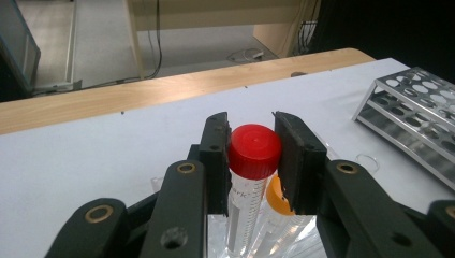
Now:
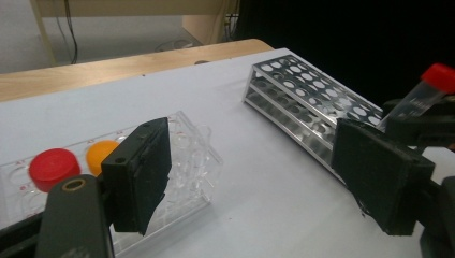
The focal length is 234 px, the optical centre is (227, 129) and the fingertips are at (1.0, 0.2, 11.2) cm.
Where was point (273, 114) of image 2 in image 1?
[397, 137]
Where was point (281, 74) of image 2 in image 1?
[413, 91]
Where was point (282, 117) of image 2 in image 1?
[410, 141]
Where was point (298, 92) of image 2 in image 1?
[440, 113]
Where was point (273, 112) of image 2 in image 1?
[397, 134]
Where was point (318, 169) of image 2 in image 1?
out of view
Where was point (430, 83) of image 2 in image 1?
out of view
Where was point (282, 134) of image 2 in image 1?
[408, 161]
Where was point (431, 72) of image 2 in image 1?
out of view
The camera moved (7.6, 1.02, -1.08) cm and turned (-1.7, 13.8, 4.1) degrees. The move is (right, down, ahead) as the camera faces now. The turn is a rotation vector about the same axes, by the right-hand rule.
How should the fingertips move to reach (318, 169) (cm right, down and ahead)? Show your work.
Match in image 1: out of view, so can't triangulate
Estimated depth ≈ 33.1 cm
Right of the camera = (x − centre x) × depth / focal length = (318 − 227) × 33.1 / 234 = 12.9 cm
Down from the camera = (y − centre y) × depth / focal length = (169 − 129) × 33.1 / 234 = 5.7 cm
Offset = (right, down, depth) − fingertips = (12.9, 5.7, 33.1) − (1.0, 0.2, 11.2) = (11.9, 5.5, 21.9) cm
Between the fingers? no
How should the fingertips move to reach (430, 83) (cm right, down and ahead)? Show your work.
Match in image 1: out of view, so can't triangulate
Estimated depth ≈ 15.1 cm
Right of the camera ≈ 13.3 cm
Down from the camera ≈ -3.0 cm
Offset = (right, down, depth) − fingertips = (13.3, -3.0, 15.1) − (1.0, 0.2, 11.2) = (12.3, -3.2, 3.9) cm
Between the fingers? no
